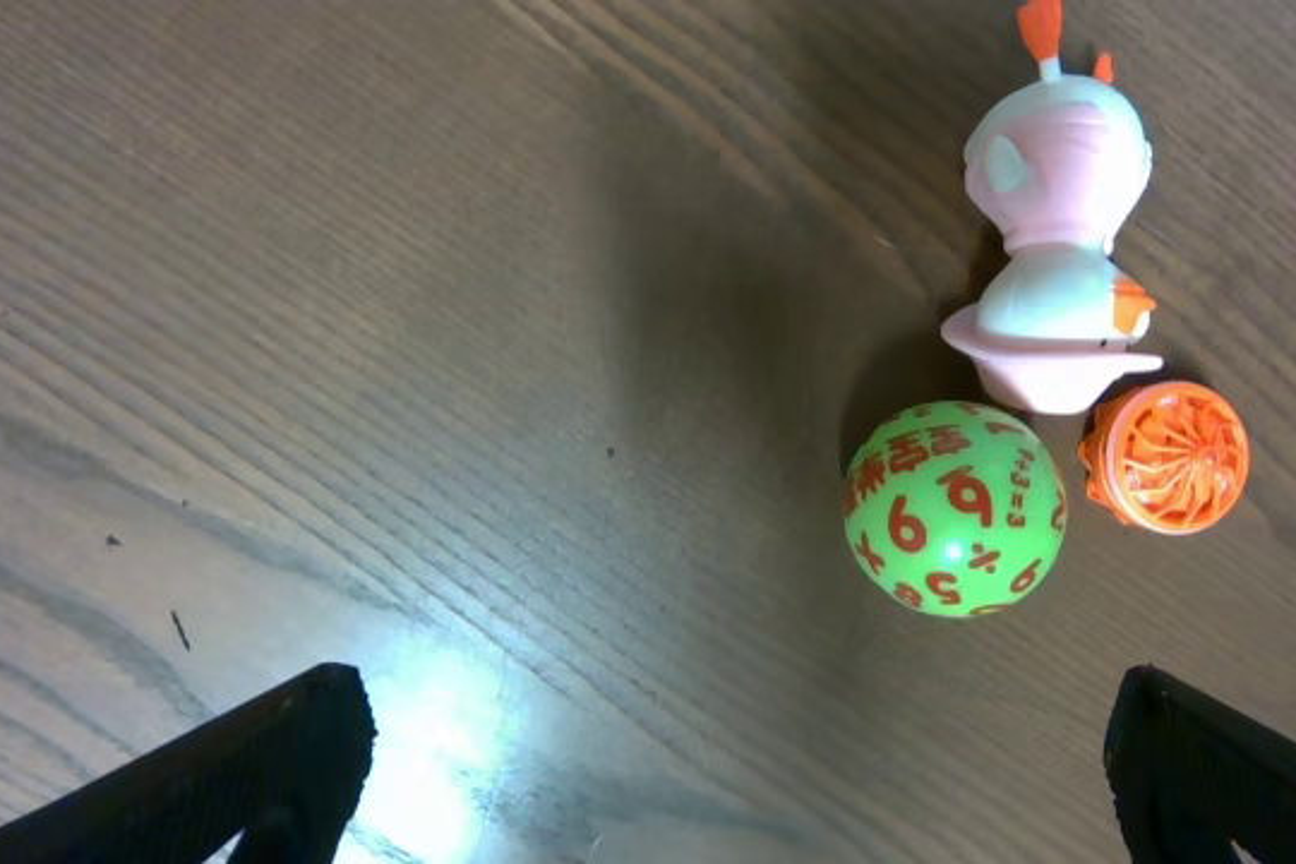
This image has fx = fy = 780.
In top-left-origin pixel coordinates, is the y of the pink-and-white duck-like toy at x=1059, y=152 minus the y of the green ball at x=951, y=490 negative or positive? -> negative
If you edit the photo so the orange disc at x=1165, y=445 and the green ball at x=951, y=490 trade places, would the green ball at x=951, y=490 then be on the left or right of the orange disc at x=1165, y=445? -> right
Which side of the orange disc at x=1165, y=445, left or right, should a spoon go if it must sit between the orange disc at x=1165, y=445 and the green ball at x=951, y=490 in the picture? -> left
If the pink-and-white duck-like toy at x=1059, y=152 were slid sideways to the nearer side edge of the photo, which edge would it reach, right or left? -> right
